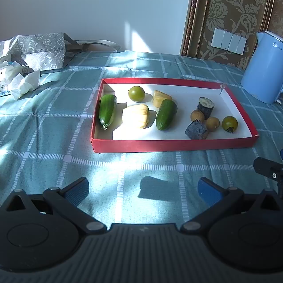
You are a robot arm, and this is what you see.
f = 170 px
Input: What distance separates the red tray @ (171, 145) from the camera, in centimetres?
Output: ~26.0 centimetres
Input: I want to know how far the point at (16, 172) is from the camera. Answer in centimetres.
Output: ~22.1 centimetres
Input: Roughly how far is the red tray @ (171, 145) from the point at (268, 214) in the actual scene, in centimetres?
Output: ~20.7 centimetres
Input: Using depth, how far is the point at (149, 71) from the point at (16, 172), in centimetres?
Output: ~42.3 centimetres
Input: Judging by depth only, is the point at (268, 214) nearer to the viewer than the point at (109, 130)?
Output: yes
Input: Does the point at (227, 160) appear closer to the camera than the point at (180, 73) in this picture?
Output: yes
